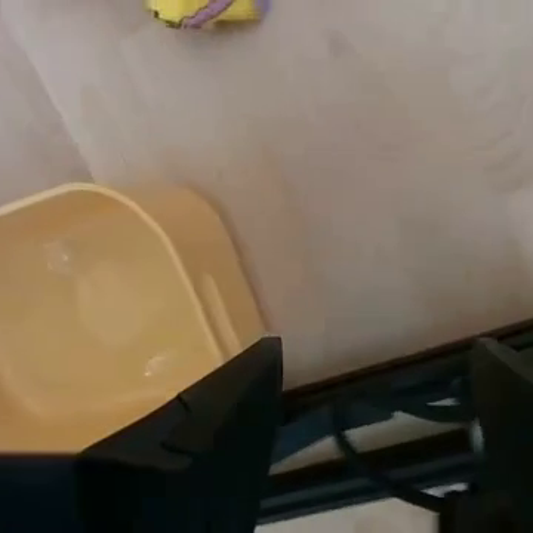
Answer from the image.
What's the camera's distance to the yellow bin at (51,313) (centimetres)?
28.2 cm.
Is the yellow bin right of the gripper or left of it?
Left.
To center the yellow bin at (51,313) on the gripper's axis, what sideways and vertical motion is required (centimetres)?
Left 17.9 cm and down 6.7 cm.
